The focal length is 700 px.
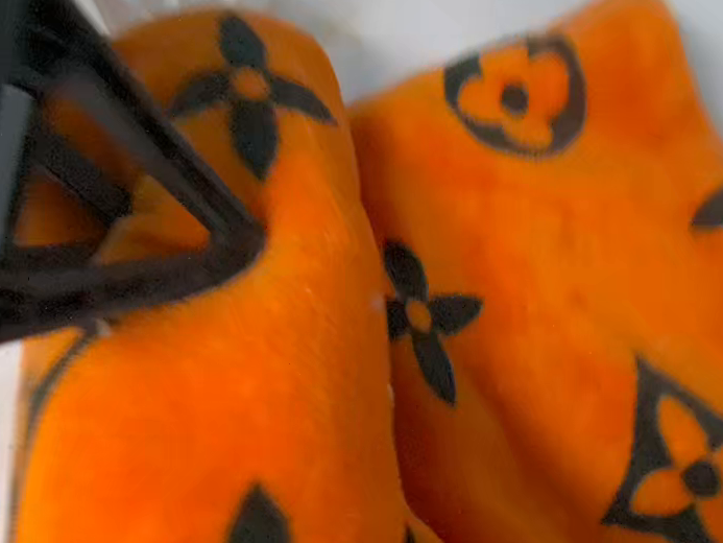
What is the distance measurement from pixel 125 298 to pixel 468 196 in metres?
0.140

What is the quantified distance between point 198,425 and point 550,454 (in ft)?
0.379

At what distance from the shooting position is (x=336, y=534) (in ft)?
0.406

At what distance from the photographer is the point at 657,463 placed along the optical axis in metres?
0.202

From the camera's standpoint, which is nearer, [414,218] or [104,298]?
[104,298]

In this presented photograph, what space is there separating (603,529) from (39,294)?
0.520 ft

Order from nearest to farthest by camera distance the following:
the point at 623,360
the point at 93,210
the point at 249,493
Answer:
the point at 249,493, the point at 93,210, the point at 623,360

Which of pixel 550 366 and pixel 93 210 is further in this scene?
pixel 550 366

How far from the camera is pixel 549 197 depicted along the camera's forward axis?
0.247 m

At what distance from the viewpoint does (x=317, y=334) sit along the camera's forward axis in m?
0.154

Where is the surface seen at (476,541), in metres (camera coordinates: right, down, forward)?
(0.032, 0.072, 0.193)

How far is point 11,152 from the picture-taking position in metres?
0.120

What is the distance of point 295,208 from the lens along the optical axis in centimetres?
17.4

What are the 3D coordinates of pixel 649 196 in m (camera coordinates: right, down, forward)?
(0.097, -0.021, 0.247)

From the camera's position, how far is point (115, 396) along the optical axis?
14.3cm

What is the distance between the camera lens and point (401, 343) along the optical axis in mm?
227

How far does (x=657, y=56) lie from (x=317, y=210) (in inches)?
6.06

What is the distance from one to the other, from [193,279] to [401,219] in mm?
110

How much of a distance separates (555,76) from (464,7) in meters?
0.098

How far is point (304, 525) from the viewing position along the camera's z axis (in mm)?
125

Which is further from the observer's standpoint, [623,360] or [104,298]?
[623,360]

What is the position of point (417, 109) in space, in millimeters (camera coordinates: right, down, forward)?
(20, -53, 266)

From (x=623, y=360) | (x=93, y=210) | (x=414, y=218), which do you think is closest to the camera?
(x=93, y=210)
